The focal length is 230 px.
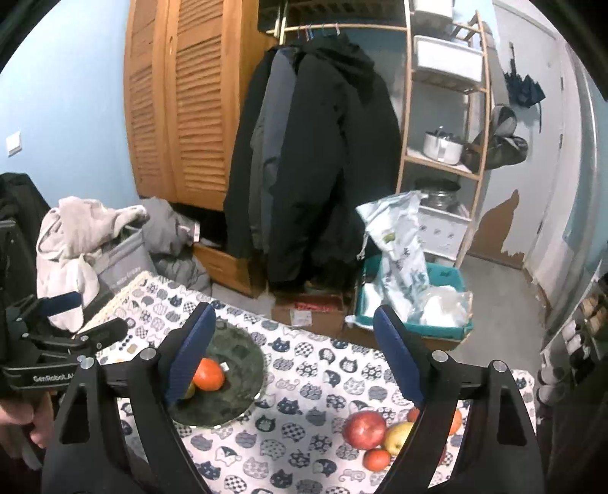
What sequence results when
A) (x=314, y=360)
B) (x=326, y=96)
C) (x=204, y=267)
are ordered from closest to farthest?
(x=314, y=360) → (x=326, y=96) → (x=204, y=267)

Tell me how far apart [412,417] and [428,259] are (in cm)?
58.9

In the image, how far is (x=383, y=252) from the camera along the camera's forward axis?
57.2 cm

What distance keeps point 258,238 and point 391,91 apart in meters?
0.835

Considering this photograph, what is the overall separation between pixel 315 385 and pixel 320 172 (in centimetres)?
48.7

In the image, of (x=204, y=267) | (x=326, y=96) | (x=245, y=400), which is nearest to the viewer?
(x=245, y=400)

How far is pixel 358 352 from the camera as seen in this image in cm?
43.7

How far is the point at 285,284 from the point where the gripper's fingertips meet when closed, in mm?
861

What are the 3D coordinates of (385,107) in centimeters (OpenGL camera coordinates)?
(34.0, 51.7, -71.7)

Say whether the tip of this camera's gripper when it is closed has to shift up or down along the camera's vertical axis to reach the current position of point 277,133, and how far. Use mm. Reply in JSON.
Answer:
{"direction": "up", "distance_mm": 337}

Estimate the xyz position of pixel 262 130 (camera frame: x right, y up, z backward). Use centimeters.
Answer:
(-8.7, 31.9, -58.9)

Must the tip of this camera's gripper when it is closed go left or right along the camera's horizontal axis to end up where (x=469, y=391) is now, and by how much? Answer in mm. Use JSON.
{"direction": "right", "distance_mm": 62}

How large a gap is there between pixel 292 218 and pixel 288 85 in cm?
37.8

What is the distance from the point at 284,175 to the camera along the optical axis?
0.589 metres

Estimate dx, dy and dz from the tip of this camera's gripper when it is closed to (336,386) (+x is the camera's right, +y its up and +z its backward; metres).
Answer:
(0.081, -0.232, -0.256)

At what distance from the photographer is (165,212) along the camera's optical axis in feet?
2.854

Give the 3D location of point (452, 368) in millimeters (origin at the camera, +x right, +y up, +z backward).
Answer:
(57, -44, -62)

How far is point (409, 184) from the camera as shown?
85.3 centimetres

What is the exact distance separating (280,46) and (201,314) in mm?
799

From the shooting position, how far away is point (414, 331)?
528mm

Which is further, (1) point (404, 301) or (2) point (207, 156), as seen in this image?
(2) point (207, 156)

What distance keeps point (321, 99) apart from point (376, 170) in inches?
9.93

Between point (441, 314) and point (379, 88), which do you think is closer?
point (441, 314)

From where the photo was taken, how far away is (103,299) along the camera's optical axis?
511 mm

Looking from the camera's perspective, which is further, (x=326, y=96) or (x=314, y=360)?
(x=326, y=96)

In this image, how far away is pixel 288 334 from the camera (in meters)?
0.484

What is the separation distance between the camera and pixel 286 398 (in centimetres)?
35.6
